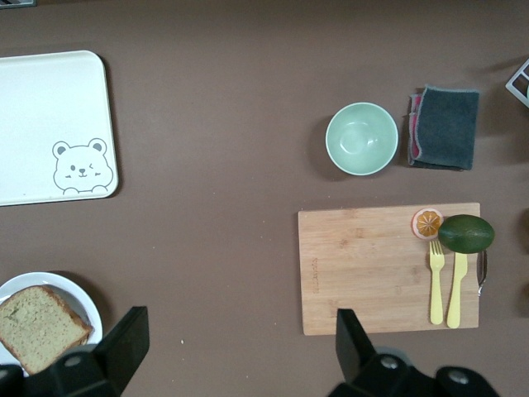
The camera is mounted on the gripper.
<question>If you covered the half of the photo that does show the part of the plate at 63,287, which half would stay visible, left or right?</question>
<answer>right</answer>
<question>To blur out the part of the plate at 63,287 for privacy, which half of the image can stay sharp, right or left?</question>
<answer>right</answer>
